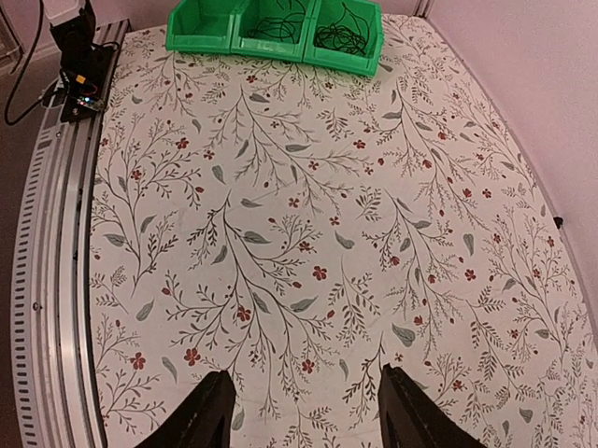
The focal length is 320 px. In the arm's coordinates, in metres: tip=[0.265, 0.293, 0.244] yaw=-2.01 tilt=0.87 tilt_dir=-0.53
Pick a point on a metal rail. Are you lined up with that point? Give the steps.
Metal rail: at (52, 354)
Spot straight below the gripper: (278, 367)
Gap right in the image ≈ -0.272 m
Gap up in the image ≈ -0.015 m (measured parallel to the ground, though from here the point appears above the landing spot)
Image right, in the arm's axes = (cos(yaw), sin(yaw)) = (cos(-2.01), sin(-2.01)) = (-0.425, -0.905)
Image up, in the arm's axes = (-sin(yaw), cos(yaw)) = (0.905, -0.425)
Move = gap right × image right + gap up × image up = -0.272 × (-0.425, -0.905) + (-0.015) × (0.905, -0.425) = (0.102, 0.253) m
Goal = tip + move = (0.265, 0.293) + (0.102, 0.253) = (0.367, 0.546) m
Length of the move = √(0.102² + 0.253²) = 0.273 m
Lined up (within 0.02 m)? 0.273 ≥ 0.02, so no
